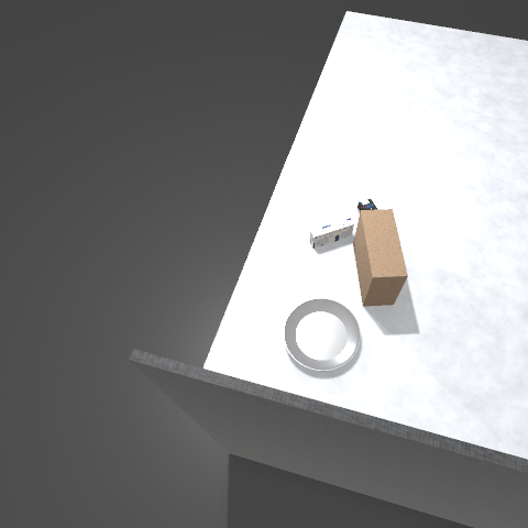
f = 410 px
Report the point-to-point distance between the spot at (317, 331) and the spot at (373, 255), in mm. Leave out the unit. 267
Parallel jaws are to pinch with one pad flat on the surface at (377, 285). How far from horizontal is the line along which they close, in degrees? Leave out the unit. 0
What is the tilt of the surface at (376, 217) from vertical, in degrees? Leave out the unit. 90
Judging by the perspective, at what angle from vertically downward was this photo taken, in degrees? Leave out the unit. 32
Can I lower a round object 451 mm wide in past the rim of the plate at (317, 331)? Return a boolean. false
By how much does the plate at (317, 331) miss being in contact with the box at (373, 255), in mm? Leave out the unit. 48
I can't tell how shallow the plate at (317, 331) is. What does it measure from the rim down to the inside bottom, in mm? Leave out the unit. 20
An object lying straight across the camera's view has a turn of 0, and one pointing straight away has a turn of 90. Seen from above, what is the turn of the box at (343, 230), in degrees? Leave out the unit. 19
